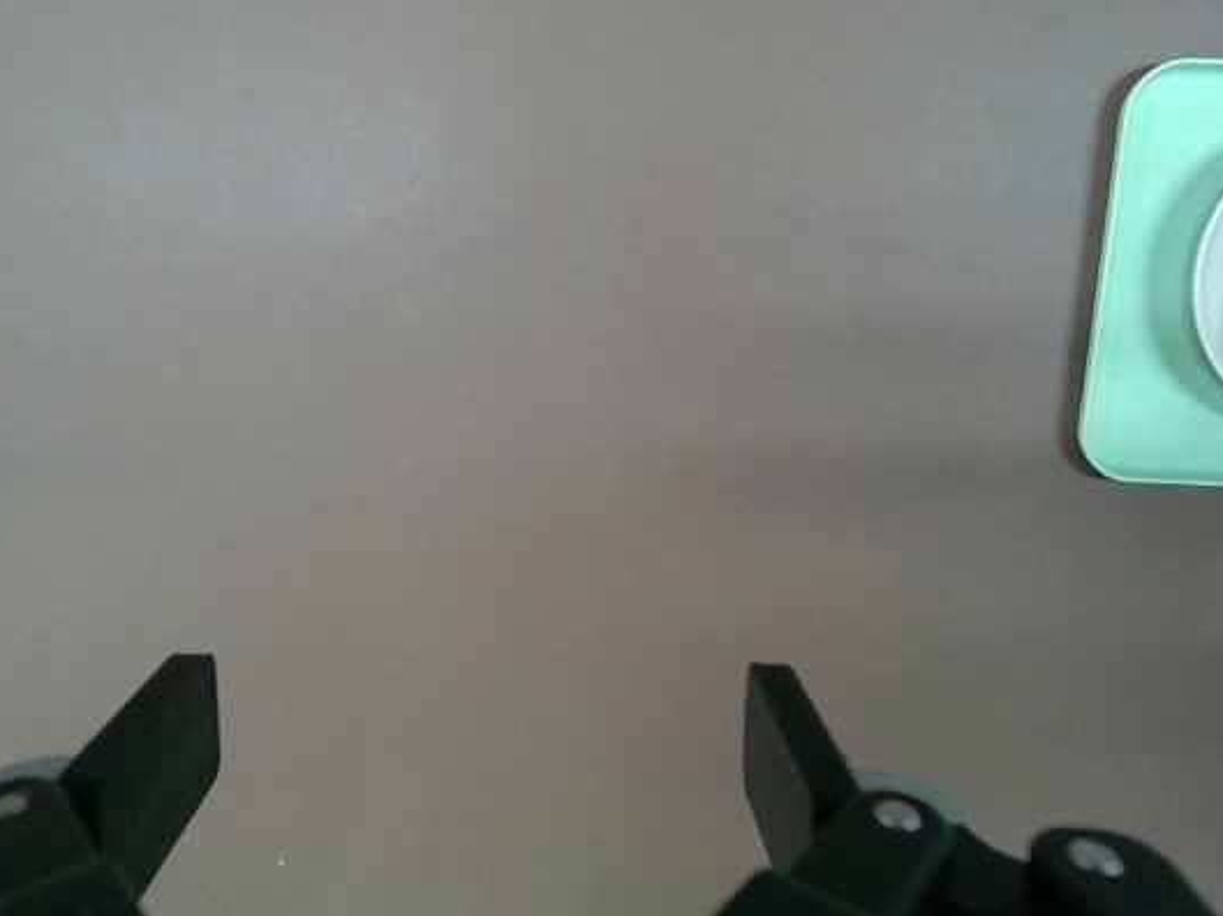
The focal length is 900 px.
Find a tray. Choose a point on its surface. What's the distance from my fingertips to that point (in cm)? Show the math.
Where the fingertips would meet: pixel (482, 714), depth ≈ 16.4 cm
Tray: pixel (1161, 417), depth ≈ 57.9 cm
Forward = object depth - fingertip depth = 57.9 - 16.4 = 41.5 cm
Right of the fingertips ≈ 41.6 cm
Down from the fingertips ≈ -3.5 cm
Straight-line distance = sqrt(forward^2 + right^2 + down^2) = sqrt(41.5^2 + 41.6^2 + (-3.5)^2) = 58.9 cm
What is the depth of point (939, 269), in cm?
57.8
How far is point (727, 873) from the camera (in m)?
0.645
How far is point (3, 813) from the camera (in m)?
0.105
